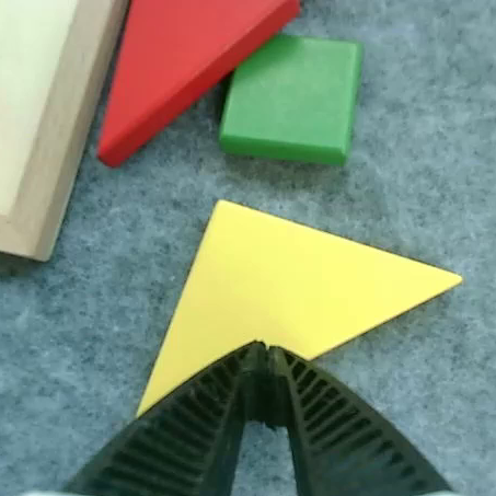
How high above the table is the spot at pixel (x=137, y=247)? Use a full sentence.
Measured up from the table, the spot at pixel (x=137, y=247) is at 0.0cm.
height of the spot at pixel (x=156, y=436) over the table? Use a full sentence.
The spot at pixel (x=156, y=436) is 3.9cm above the table.
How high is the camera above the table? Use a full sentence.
The camera is 13.4cm above the table.
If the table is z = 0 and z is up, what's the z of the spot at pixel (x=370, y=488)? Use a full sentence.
The spot at pixel (x=370, y=488) is 4.9cm above the table.
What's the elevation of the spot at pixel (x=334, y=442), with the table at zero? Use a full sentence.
The spot at pixel (x=334, y=442) is 3.9cm above the table.
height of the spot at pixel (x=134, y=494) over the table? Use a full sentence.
The spot at pixel (x=134, y=494) is 5.0cm above the table.
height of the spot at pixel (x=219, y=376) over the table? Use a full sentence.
Measured up from the table, the spot at pixel (x=219, y=376) is at 2.0cm.
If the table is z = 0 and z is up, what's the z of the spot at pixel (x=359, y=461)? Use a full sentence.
Measured up from the table, the spot at pixel (x=359, y=461) is at 4.4cm.
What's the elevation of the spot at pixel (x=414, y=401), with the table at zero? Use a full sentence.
The spot at pixel (x=414, y=401) is 0.0cm above the table.
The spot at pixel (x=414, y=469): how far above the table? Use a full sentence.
The spot at pixel (x=414, y=469) is 4.6cm above the table.
